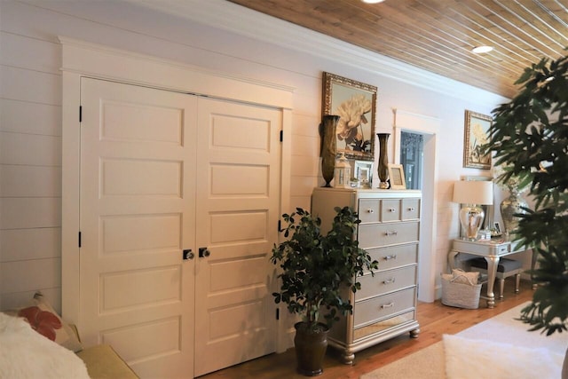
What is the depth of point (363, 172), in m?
3.55
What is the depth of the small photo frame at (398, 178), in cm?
357.6
